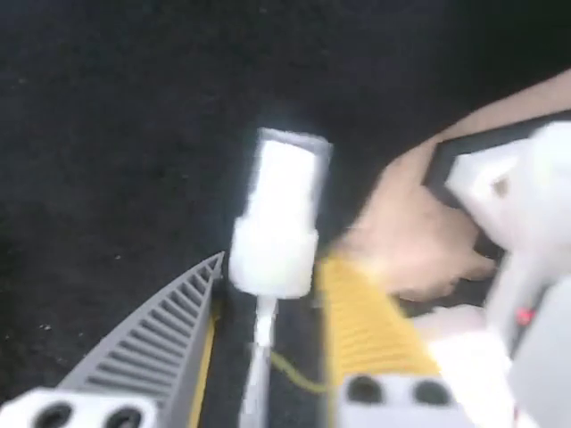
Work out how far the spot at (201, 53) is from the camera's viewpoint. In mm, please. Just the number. 117
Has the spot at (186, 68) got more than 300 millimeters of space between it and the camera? no
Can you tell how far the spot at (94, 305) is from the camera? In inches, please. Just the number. 5.3
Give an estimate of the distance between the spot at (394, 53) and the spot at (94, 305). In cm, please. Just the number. 12.3
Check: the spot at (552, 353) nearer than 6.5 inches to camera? yes
